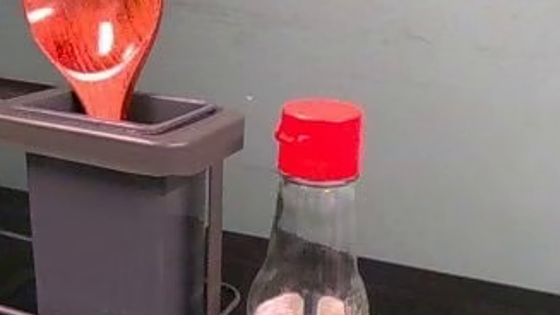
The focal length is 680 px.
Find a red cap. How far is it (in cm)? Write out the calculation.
Pixel: (317, 134)
Edges: (276, 136), (359, 144)
Size in pixels = sqrt((359 - 276)**2 + (144 - 136)**2) = 83 px
Physical size ~ 2.9 cm
Distance = focal length * physical size / size in pixels = 680 * 2.9 / 83 = 23.8 cm
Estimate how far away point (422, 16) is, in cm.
74.4
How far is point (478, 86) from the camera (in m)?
0.75
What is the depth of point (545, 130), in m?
0.74
